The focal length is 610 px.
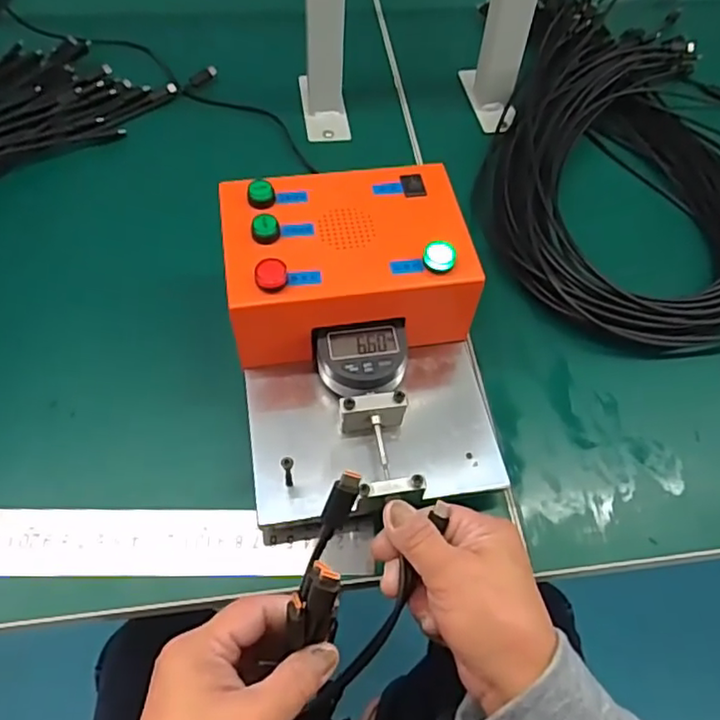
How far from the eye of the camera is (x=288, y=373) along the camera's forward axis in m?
0.395

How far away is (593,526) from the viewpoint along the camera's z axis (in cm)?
37.4

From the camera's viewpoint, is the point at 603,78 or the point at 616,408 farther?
the point at 603,78

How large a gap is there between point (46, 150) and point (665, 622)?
4.817 ft

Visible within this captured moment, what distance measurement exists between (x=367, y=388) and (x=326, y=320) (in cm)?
4.9

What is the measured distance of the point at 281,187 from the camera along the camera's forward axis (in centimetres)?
39.2

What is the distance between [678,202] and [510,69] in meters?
0.191

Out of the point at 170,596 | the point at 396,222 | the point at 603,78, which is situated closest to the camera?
the point at 170,596

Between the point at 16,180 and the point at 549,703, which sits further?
the point at 16,180

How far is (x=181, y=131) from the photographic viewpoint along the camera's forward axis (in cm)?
55.5

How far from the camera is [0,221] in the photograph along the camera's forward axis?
0.477 m

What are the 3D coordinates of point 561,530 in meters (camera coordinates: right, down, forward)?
(0.122, 0.104, 0.372)

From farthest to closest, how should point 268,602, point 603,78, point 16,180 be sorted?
point 603,78 → point 16,180 → point 268,602

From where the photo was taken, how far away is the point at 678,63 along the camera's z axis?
0.628 m

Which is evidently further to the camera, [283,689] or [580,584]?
[580,584]

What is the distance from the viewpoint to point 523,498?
15.12 inches

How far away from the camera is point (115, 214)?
19.23 inches

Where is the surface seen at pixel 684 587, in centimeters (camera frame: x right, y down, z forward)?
(69.7, 48.8, 131.5)

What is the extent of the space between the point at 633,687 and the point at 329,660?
1.443 m

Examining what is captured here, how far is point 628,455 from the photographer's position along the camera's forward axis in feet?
1.312

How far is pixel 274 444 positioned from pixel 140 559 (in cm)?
9.9

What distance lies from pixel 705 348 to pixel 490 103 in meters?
0.307

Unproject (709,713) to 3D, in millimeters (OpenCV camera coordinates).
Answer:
(743, 751, 1306)
